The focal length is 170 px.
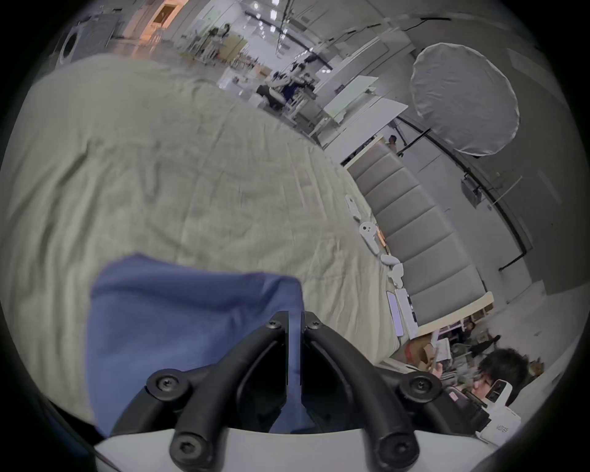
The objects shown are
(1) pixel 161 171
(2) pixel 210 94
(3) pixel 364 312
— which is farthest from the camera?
(2) pixel 210 94

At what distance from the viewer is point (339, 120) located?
313.0 cm

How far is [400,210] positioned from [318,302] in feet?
2.505

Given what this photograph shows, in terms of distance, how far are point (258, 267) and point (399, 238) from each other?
78.1cm

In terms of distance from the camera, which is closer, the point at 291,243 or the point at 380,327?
the point at 291,243

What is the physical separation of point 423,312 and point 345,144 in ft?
9.733

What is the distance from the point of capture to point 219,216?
0.807ft

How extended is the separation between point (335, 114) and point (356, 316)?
399.7cm

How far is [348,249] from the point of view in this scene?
495 millimetres

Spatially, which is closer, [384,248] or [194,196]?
[194,196]

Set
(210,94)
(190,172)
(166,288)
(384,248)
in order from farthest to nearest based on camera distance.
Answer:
(384,248) > (210,94) > (190,172) > (166,288)

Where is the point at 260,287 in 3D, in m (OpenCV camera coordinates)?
(-0.046, 0.066, 0.221)

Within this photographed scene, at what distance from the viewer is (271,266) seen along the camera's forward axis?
0.872 ft

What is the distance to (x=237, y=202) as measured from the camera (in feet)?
0.956

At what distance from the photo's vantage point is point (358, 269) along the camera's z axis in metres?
0.471

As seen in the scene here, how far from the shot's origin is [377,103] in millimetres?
2476

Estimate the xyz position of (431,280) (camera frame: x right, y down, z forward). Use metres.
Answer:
(0.599, 0.193, 0.602)

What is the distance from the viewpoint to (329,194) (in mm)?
626

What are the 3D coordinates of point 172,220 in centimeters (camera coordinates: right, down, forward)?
(-15.7, -2.1, 18.8)

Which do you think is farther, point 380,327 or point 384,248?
point 384,248

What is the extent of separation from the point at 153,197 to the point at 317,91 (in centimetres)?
609.6

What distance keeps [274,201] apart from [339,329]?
0.947 feet

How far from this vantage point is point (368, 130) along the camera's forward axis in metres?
2.386
